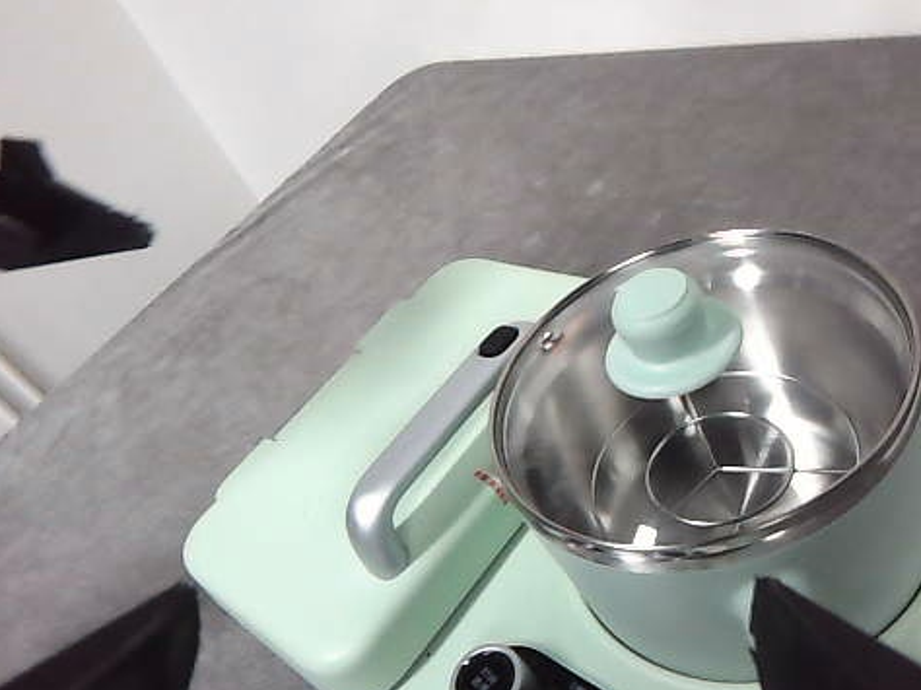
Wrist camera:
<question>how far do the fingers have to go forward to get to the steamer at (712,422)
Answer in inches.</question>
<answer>8.2 inches along the approach axis.</answer>
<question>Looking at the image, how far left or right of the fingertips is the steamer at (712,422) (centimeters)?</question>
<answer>Close to 9.1 centimeters to the right.</answer>
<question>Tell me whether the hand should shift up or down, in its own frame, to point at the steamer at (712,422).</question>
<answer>It's down in the gripper's frame.</answer>
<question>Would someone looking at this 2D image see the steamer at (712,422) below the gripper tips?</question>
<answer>No.</answer>
